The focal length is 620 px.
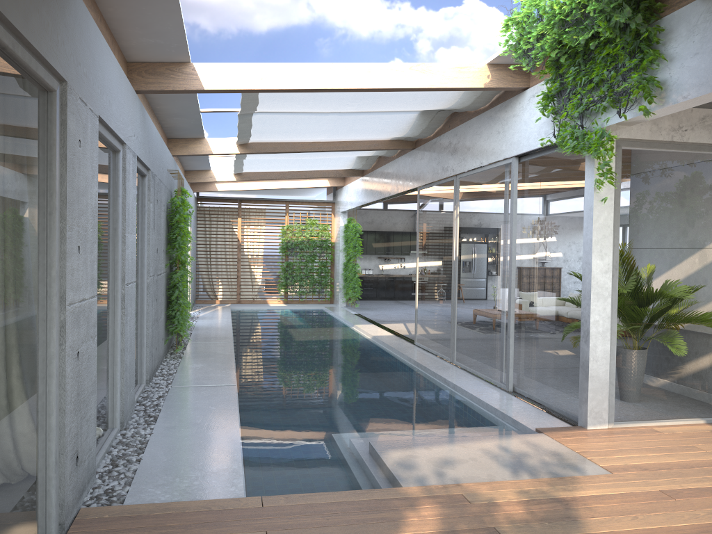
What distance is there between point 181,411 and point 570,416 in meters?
3.80

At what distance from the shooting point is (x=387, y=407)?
21.8 feet

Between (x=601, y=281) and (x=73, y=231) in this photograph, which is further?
(x=601, y=281)

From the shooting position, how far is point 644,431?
557cm

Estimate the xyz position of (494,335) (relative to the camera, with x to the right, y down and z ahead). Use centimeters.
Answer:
(171, 84, 758)

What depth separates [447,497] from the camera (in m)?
3.99

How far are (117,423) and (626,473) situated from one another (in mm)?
4096

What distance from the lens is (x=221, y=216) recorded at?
61.1ft

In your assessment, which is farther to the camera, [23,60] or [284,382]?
[284,382]

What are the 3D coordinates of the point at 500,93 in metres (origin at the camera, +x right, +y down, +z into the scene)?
(1.76, -2.11, 7.50)

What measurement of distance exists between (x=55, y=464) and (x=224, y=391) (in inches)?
143

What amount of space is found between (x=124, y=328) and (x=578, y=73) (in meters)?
4.64

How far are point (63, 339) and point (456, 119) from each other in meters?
6.85

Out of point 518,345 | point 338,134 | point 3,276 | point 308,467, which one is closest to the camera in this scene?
point 3,276

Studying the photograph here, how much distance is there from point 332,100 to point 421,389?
11.9 feet

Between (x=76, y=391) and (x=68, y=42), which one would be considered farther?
(x=76, y=391)

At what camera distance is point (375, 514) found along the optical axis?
12.2 feet

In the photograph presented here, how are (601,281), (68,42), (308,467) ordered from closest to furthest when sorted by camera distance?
(68,42)
(308,467)
(601,281)

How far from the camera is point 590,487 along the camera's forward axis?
13.8ft

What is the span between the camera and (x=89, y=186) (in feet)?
12.8

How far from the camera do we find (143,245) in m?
6.98

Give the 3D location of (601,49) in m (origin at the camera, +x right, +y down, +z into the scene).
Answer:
(2.06, -1.83, 5.18)

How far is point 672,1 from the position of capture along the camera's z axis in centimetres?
462
